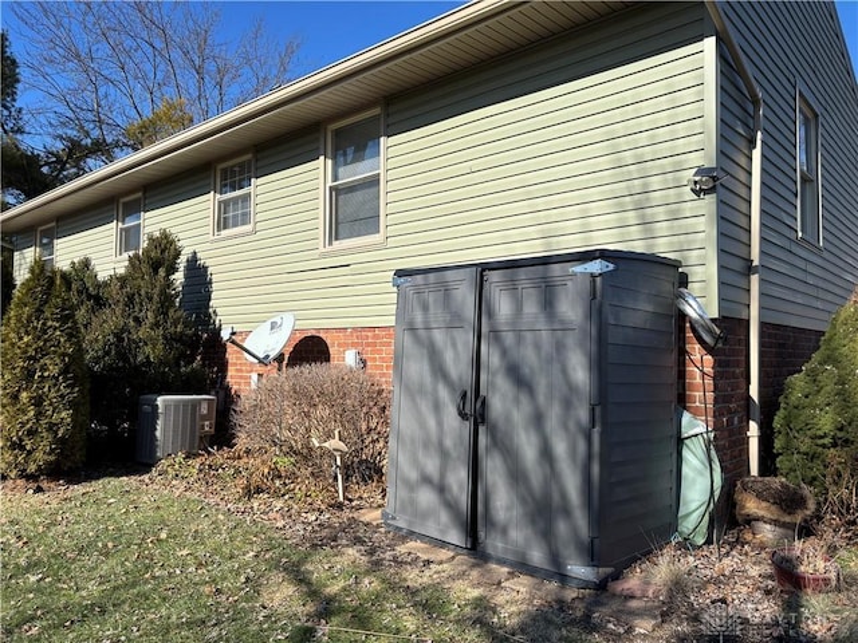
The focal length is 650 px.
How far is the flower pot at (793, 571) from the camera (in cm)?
365.0
